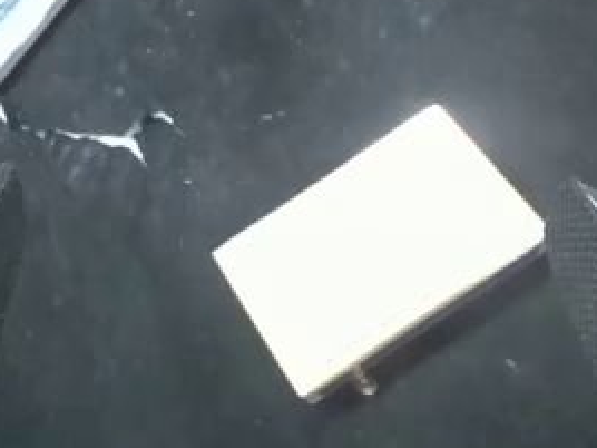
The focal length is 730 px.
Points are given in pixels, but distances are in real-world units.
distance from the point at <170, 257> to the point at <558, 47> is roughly 0.167 m
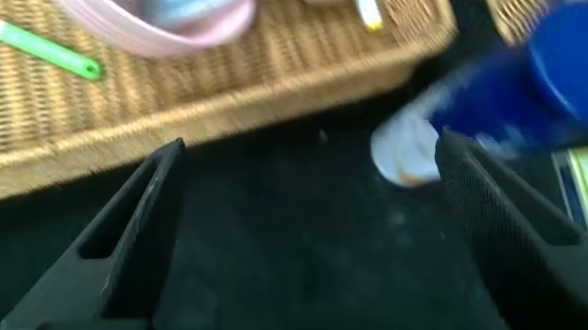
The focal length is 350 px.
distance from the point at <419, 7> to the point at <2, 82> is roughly 0.323 m
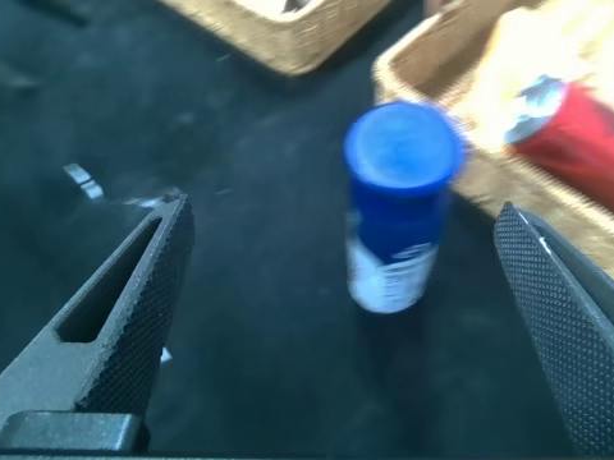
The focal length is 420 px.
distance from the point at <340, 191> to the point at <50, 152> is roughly 0.306 m
